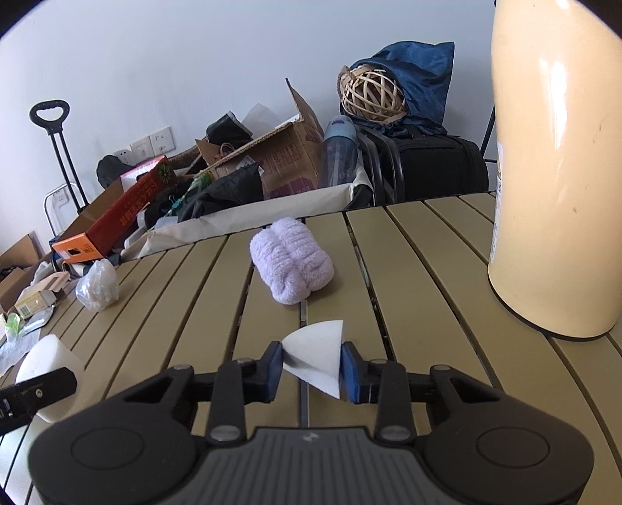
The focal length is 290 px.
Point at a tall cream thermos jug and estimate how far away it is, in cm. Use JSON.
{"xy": [556, 253], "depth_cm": 13.1}
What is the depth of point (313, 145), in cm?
54.8
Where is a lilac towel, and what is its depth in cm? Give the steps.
Pixel: (290, 262)
Edges: (261, 278), (316, 243)
Span in pixels = √((316 − 261)² + (278 − 243)²) = 65 px
Actual span ≈ 5.2 cm
Distance from the camera = focal length × actual span / span in pixels = 290 × 5.2 / 65 = 23.2 cm
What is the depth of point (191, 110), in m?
0.787
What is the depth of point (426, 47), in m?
0.555
